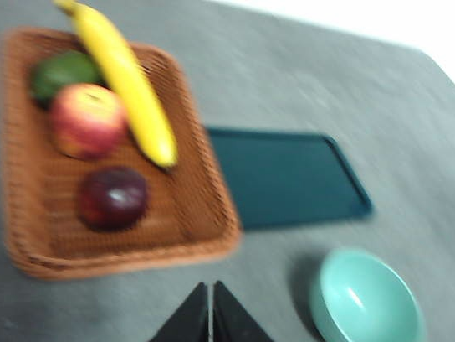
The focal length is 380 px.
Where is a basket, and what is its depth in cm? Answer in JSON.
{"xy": [196, 225], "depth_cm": 39.0}
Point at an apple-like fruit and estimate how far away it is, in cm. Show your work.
Location: (87, 120)
Edges: (84, 84), (93, 158)
Apparent size = √((93 - 84)² + (158 - 84)²) = 75 px
Real size ≈ 7.1 cm
Depth = focal length · real size / apparent size = 380 · 7.1 / 75 = 36.0 cm
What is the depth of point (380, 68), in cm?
87.9
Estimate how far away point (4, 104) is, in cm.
34.2
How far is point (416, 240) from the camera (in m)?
0.565
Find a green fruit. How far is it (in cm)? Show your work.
Location: (62, 74)
Edges: (31, 88), (94, 63)
Apparent size = √((94 - 31)² + (88 - 63)²) = 68 px
Real size ≈ 7.0 cm
Depth = focal length · real size / apparent size = 380 · 7.0 / 68 = 39.1 cm
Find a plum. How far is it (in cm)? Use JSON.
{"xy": [113, 198], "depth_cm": 32.1}
